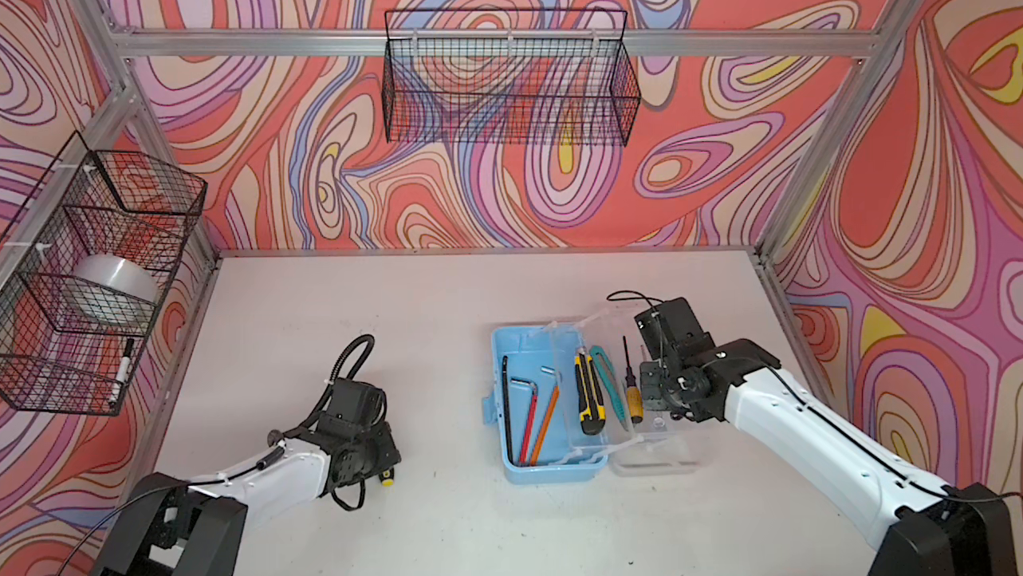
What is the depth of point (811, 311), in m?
1.134
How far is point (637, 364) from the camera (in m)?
0.922
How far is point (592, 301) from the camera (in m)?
1.152
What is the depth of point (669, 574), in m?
0.828
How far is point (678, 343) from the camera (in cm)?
66.5
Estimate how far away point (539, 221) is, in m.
1.234
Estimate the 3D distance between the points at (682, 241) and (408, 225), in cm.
59.7
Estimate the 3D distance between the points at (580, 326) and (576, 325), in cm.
0.7
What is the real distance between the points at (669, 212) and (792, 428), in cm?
77.1
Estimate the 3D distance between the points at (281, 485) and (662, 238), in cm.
99.1
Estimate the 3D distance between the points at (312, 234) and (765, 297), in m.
0.937
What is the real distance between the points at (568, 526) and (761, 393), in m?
0.416
